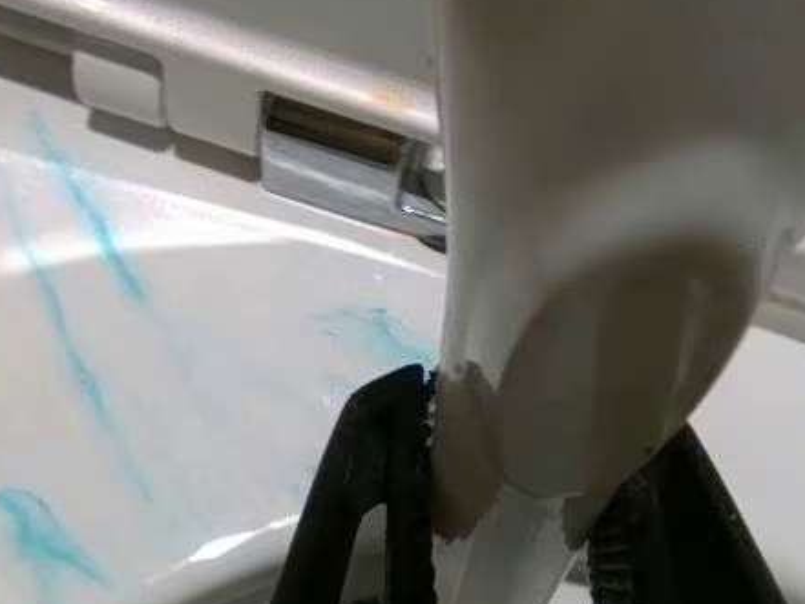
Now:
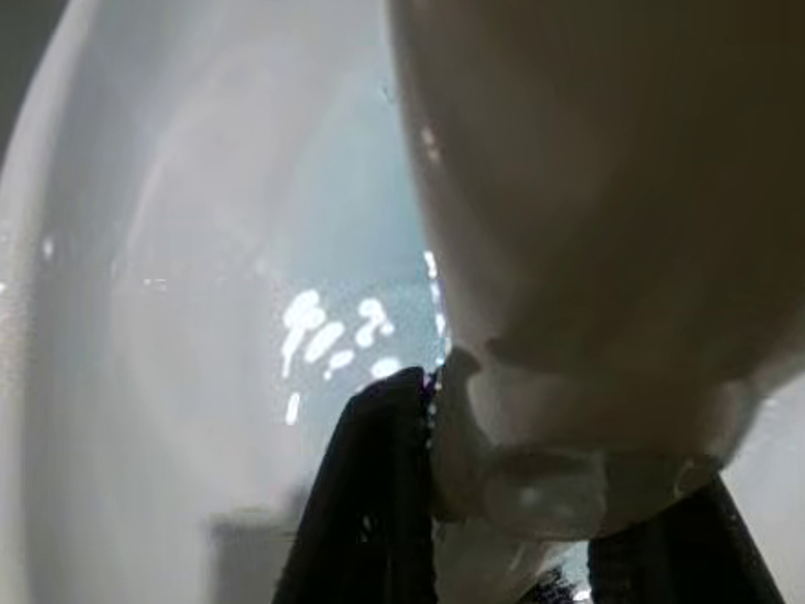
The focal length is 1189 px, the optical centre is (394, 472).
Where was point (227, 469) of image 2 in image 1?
out of view
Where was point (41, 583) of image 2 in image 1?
out of view
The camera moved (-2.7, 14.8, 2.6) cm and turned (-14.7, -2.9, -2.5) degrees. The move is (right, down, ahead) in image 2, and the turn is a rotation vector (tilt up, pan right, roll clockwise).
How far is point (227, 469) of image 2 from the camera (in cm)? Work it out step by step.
Match in image 1: out of view, so can't triangulate
Depth by eye ≈ 35.5 cm
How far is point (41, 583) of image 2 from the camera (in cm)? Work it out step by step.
Match in image 1: out of view, so can't triangulate
Depth by eye ≈ 29.5 cm
